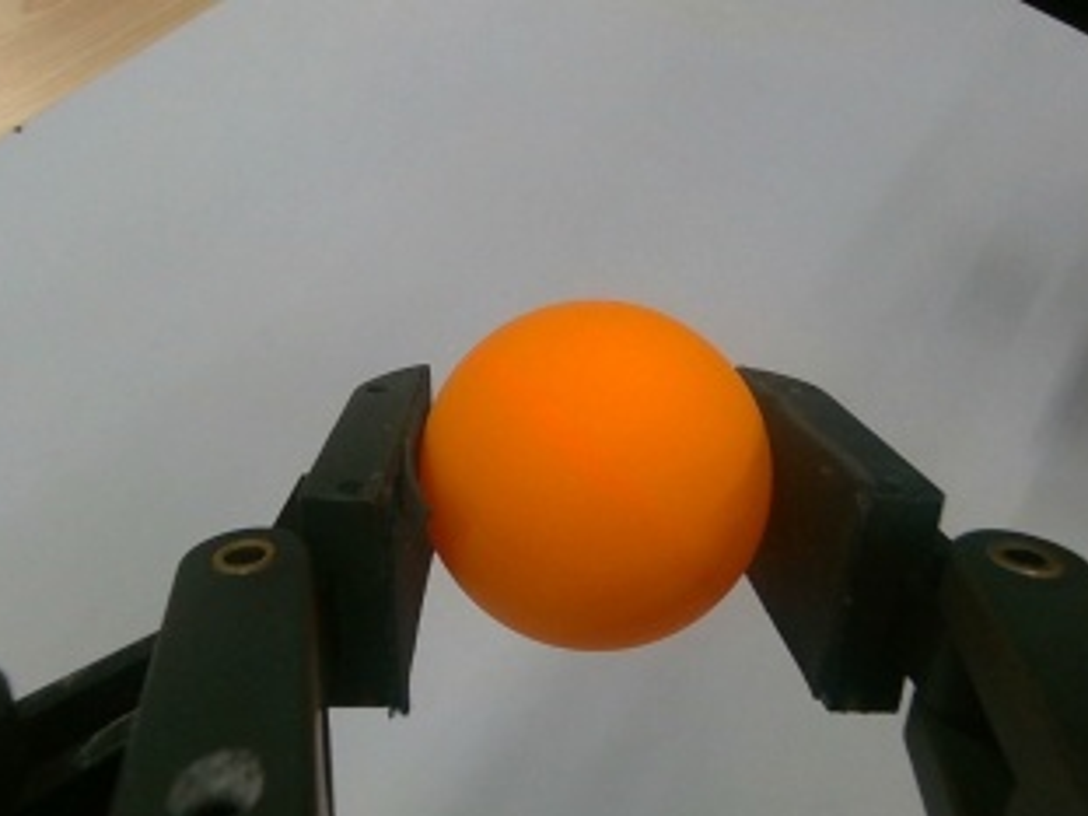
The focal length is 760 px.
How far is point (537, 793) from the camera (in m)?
0.207
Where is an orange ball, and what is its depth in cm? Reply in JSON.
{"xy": [592, 439], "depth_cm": 8.0}
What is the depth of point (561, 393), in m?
0.082
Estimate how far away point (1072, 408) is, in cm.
28.8
